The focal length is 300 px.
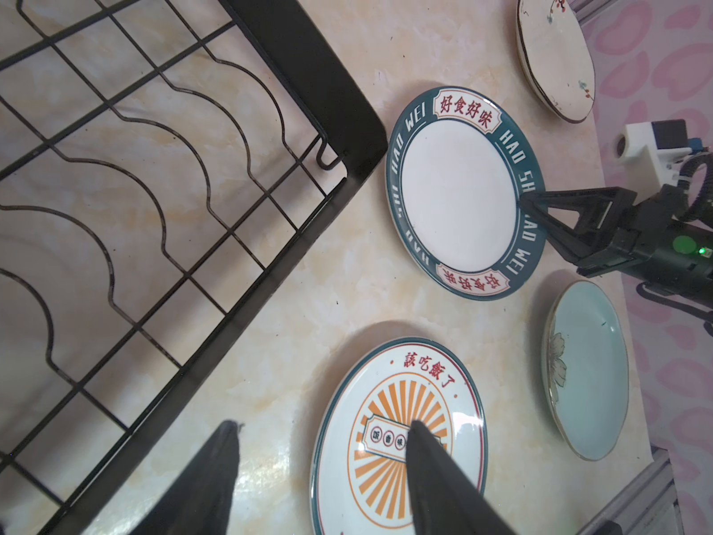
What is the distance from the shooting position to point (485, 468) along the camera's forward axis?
0.975ft

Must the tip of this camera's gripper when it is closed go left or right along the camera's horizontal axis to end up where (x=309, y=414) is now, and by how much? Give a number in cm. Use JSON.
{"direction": "left", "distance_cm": 2.3}

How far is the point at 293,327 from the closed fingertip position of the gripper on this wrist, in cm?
13.0

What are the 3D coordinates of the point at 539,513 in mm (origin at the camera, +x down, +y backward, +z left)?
(253, -358, -199)

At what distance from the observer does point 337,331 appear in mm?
239

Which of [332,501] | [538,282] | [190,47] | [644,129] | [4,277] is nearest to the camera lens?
[4,277]

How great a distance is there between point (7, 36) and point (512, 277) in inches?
16.56

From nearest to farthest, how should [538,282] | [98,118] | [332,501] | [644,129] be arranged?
[98,118], [332,501], [644,129], [538,282]

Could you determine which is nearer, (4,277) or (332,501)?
(4,277)

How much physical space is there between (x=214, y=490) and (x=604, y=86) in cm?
80.1

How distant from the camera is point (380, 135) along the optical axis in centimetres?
19.8

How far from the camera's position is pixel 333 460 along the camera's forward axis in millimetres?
218

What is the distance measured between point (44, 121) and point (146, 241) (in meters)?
0.075

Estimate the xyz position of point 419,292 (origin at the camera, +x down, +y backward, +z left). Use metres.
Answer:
(0.022, -0.292, -0.057)

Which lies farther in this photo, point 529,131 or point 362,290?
point 529,131

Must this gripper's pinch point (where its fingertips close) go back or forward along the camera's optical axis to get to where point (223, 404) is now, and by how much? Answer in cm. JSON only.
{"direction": "forward", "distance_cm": 9.3}

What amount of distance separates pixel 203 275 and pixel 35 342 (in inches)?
3.41

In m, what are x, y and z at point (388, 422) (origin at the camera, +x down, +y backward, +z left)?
(0.119, -0.251, -0.024)

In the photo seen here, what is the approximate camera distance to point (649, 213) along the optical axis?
28.8 centimetres

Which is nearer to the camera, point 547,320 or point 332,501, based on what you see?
point 332,501

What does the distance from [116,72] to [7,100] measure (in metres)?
0.053

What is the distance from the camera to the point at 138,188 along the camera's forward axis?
161mm

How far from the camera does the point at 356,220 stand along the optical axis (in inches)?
10.26

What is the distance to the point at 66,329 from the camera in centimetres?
14.0

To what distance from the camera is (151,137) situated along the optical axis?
16.7cm

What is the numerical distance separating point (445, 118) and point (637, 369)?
22.30 inches

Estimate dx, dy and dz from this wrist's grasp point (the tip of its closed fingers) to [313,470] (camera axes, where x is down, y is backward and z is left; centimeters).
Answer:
(7.7, -10.6, 1.7)
